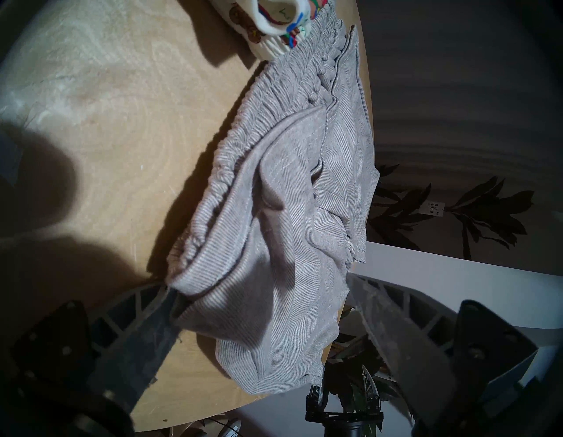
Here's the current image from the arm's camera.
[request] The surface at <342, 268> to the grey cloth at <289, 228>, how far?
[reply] roughly 283mm
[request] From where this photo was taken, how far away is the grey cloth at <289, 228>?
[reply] roughly 130mm
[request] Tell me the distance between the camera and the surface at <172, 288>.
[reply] roughly 83mm
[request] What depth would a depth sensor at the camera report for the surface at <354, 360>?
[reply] roughly 845mm
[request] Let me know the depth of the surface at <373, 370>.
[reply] roughly 793mm
